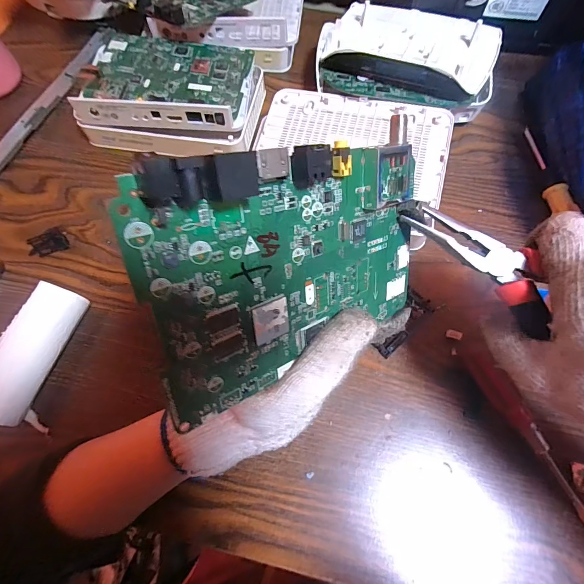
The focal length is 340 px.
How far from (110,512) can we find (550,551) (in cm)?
29.1

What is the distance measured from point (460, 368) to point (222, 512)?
0.697 ft

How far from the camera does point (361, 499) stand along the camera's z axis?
0.242 m

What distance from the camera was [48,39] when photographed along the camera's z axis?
1.436ft

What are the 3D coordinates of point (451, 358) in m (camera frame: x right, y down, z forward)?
(0.131, 0.055, 0.277)

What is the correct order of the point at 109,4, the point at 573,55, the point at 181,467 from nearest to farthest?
the point at 181,467 < the point at 573,55 < the point at 109,4

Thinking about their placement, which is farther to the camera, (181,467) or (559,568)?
(559,568)

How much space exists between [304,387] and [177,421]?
61 mm

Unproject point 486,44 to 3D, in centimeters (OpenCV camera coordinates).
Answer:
(20.2, -25.8, 35.0)

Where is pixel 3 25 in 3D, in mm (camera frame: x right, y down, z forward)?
(-337, -311, 392)

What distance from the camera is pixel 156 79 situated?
34.9 cm

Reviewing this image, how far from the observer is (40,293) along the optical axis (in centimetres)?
26.8

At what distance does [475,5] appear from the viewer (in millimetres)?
364

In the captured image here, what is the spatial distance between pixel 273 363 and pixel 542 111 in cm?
40.1

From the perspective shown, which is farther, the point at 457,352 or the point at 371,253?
the point at 457,352

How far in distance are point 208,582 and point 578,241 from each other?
466mm

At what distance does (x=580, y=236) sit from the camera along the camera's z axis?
16.5 cm

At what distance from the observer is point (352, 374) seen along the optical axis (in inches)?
10.80

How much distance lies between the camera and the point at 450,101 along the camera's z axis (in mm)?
327

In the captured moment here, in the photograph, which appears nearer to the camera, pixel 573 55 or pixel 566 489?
pixel 566 489

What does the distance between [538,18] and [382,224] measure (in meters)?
0.381

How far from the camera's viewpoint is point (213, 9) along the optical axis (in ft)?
1.193

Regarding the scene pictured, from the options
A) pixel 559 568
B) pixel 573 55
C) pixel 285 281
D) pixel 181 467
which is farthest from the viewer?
pixel 573 55
